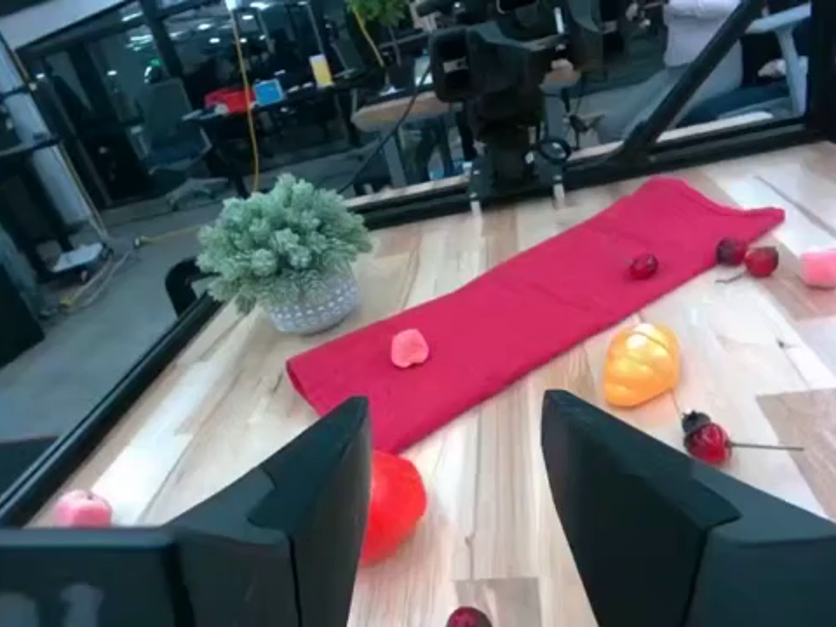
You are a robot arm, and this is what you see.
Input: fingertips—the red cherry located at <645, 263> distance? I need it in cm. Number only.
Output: 41.5
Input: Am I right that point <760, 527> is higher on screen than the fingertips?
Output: no
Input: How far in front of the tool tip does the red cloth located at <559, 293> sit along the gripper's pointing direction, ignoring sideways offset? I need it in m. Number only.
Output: 0.367
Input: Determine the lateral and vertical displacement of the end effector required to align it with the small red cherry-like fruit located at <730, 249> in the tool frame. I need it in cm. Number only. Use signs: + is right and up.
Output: 25.8, -4.8
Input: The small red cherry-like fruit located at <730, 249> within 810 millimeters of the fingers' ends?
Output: yes
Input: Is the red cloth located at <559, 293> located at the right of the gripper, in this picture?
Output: yes
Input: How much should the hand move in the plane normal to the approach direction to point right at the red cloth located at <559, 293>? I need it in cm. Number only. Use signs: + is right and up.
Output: 12.5, -8.9
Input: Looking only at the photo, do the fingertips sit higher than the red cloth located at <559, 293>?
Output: no
